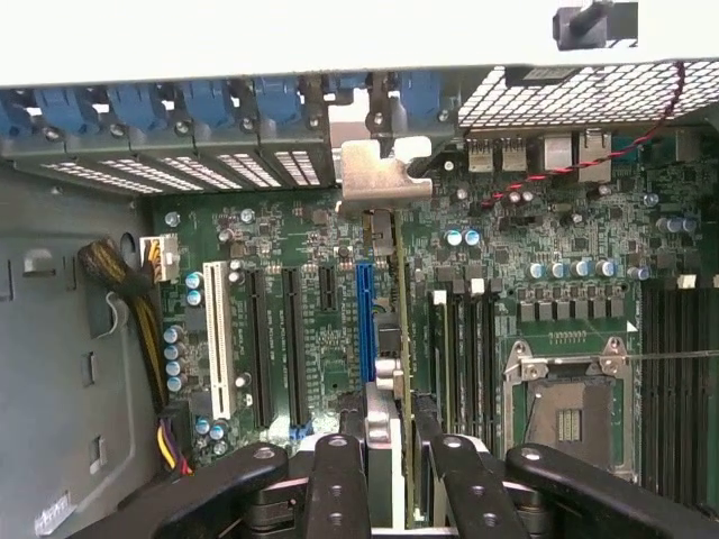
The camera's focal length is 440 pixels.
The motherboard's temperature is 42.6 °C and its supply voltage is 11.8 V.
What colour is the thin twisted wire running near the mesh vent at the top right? Red
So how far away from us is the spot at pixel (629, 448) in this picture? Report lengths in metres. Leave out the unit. 0.258
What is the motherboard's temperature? 42.6 °C
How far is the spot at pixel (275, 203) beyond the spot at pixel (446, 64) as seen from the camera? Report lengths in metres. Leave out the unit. 0.149
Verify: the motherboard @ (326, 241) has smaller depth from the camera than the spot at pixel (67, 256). no
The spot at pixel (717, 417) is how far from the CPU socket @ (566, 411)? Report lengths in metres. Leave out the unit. 0.091
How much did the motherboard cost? I can't tell the motherboard's price from the photo.
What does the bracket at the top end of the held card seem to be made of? Shiny metal
